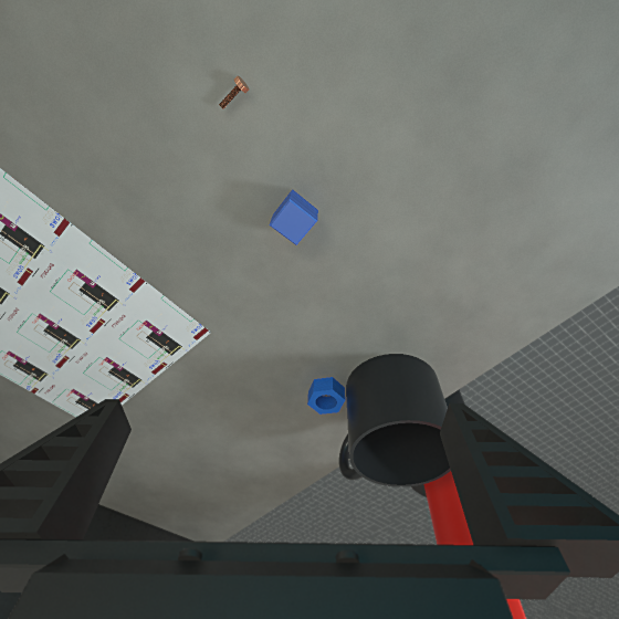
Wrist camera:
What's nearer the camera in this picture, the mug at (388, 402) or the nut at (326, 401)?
The mug.

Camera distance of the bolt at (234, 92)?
22.4 cm.

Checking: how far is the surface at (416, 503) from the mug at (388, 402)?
211.4 cm.

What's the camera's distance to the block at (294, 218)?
24.9 cm.

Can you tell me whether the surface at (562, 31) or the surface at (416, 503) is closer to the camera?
The surface at (562, 31).

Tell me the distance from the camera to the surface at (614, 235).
27.0 cm.

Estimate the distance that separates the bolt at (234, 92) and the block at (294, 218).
8.2 cm.

